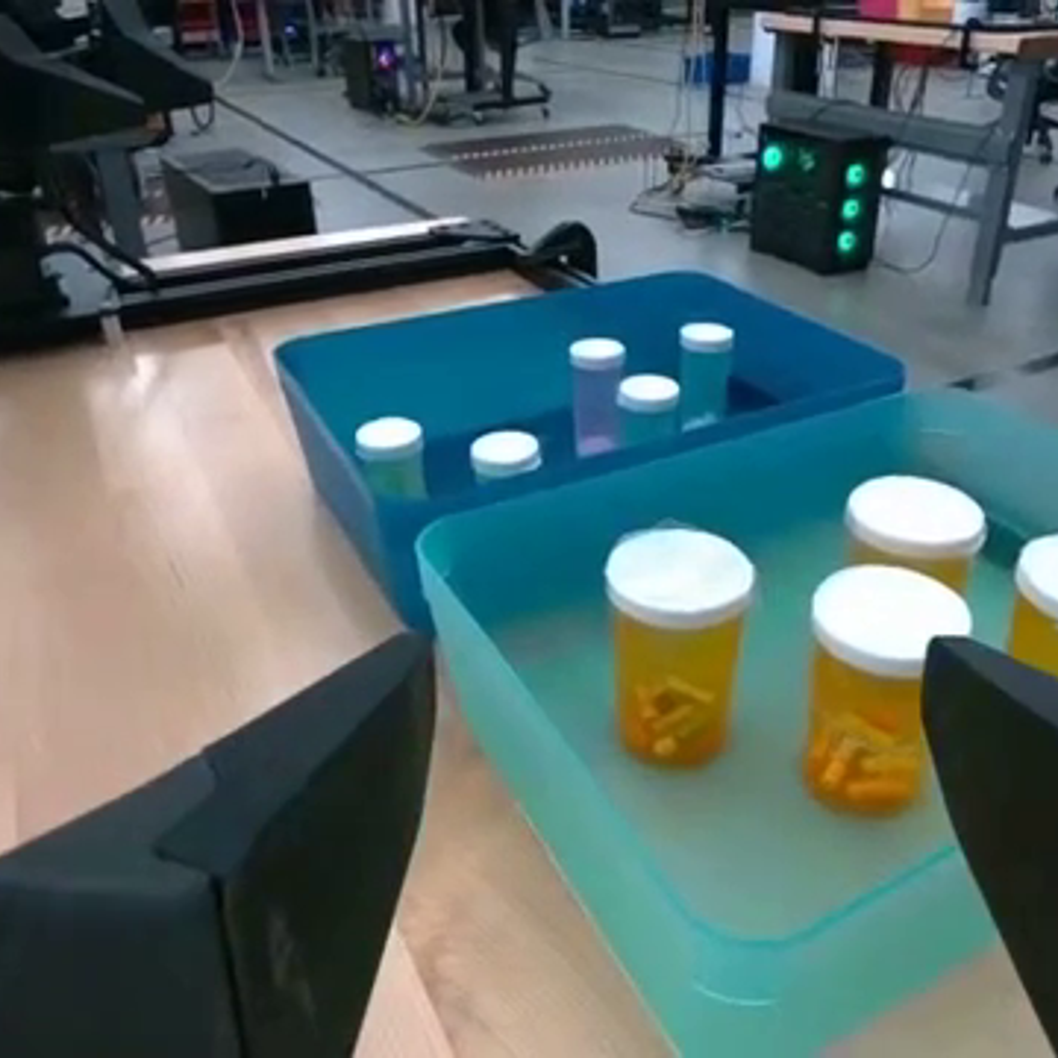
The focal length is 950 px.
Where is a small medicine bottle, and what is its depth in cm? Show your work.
Location: (680, 574)
Endpoints: (680, 530), (680, 765)
Size in the image = 765 − 530 = 235 px
True size ≈ 7.8 cm
Distance from the camera = focal length × true size / size in the image = 950 × 7.8 / 235 = 31.5 cm
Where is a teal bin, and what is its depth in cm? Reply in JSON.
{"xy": [847, 927], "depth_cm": 19.4}
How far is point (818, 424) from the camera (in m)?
0.40
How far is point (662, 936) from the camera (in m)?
0.21
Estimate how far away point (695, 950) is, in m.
0.19
